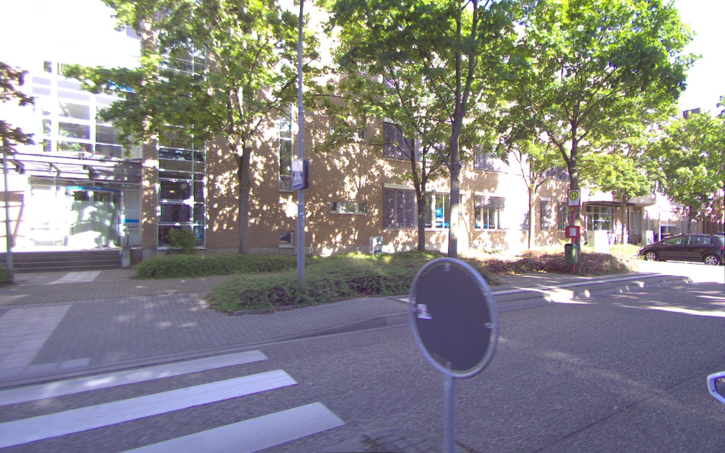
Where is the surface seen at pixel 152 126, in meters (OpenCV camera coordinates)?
(-6.88, -3.18, 12.02)

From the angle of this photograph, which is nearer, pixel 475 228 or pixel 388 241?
pixel 388 241

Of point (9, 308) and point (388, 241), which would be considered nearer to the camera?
point (9, 308)

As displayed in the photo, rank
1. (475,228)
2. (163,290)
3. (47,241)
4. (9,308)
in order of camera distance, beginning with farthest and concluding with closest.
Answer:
(475,228) > (47,241) > (163,290) > (9,308)

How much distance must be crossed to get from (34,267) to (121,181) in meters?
7.34

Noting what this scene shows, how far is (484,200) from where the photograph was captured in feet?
85.8

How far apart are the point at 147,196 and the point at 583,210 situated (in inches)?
1332

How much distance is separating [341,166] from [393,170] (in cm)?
345

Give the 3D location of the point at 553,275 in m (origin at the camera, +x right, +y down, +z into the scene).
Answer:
(6.23, 1.45, 12.28)

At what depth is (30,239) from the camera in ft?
58.7

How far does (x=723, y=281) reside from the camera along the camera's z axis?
40.1 ft

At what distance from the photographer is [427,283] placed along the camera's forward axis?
368 inches

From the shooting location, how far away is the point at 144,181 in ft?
49.0

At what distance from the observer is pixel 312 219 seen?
63.3ft

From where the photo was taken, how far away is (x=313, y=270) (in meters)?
8.73

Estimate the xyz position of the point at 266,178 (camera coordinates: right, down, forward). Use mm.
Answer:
(-4647, -2294, 17552)

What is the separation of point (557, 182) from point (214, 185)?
88.9ft

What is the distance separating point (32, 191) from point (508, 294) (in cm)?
2137

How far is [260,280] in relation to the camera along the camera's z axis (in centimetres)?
759

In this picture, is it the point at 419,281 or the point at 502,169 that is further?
the point at 502,169

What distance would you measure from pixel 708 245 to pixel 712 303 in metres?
14.5

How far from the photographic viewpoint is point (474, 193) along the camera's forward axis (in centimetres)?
2590

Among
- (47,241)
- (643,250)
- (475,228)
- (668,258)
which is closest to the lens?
(47,241)
